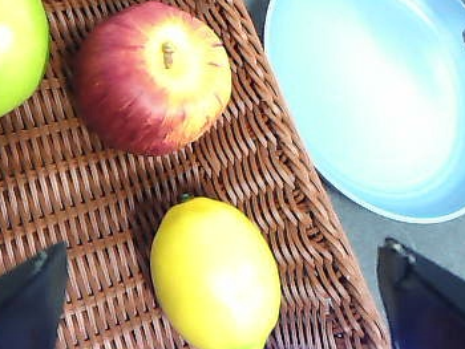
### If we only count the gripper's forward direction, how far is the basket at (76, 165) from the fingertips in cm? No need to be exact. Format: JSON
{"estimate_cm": 17}

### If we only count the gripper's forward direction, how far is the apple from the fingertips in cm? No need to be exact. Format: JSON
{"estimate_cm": 14}

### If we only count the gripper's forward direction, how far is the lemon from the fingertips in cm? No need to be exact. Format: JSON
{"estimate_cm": 11}

